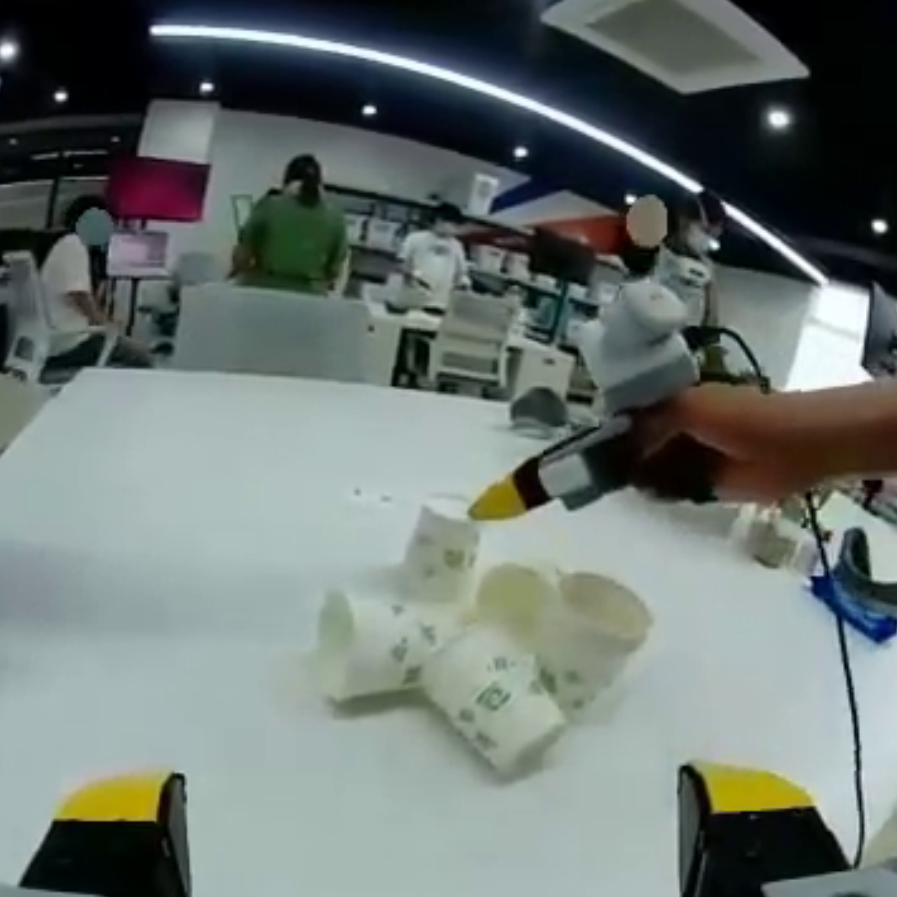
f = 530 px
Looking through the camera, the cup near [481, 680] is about 12.9 inches away.
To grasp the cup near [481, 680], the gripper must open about 2.6 inches.
